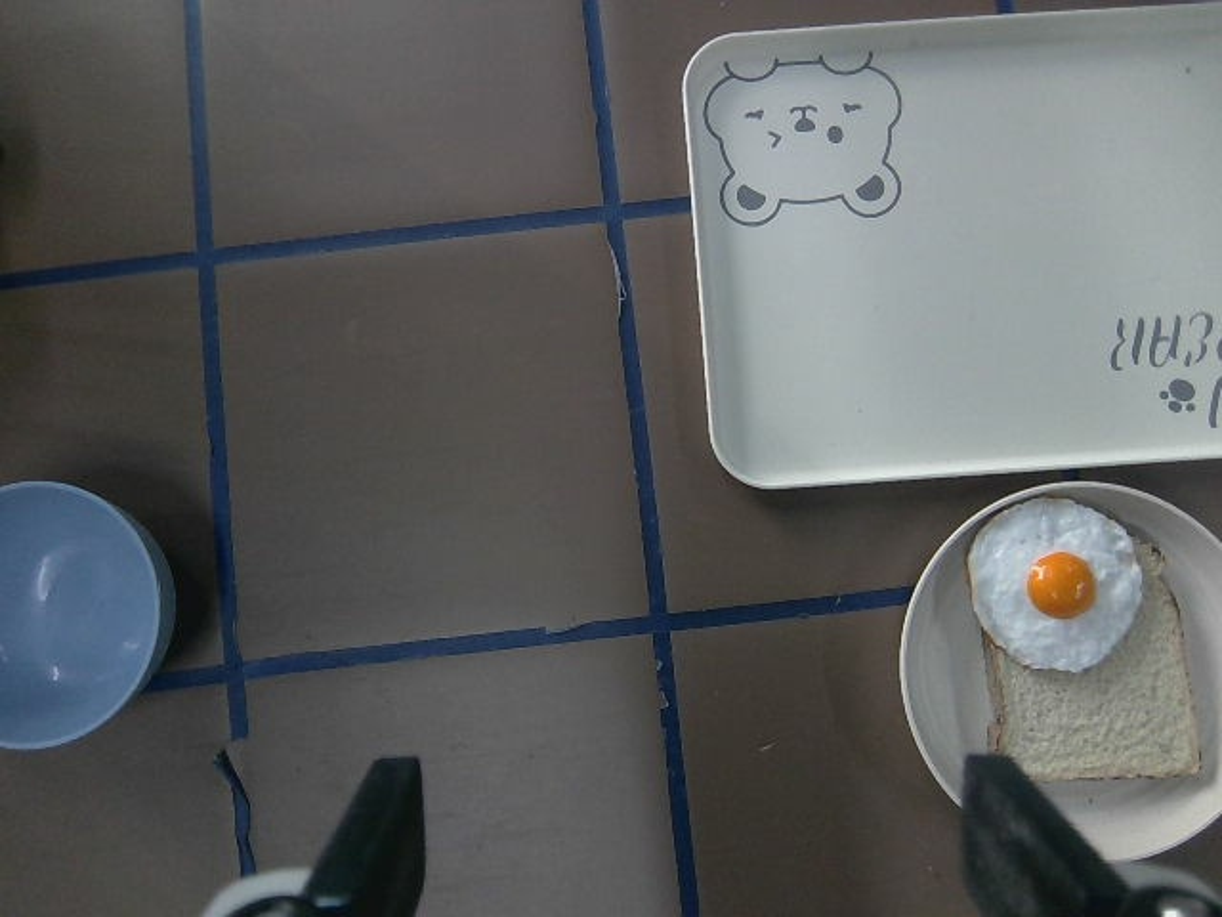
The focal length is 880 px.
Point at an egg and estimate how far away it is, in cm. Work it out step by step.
Position in the image: (1054, 574)
Edges: (970, 585), (1140, 585)
Span in the image = 1140 − 970 = 170 px
Real span ≈ 9.0 cm
Distance = focal length × real span / span in the image = 880 × 9.0 / 170 = 46.6 cm
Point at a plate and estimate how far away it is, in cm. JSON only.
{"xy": [1135, 820], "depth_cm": 47.0}
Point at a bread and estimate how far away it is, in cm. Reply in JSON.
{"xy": [1117, 717], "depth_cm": 46.9}
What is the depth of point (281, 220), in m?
0.52
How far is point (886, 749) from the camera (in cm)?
48.8
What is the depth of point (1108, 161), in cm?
51.4
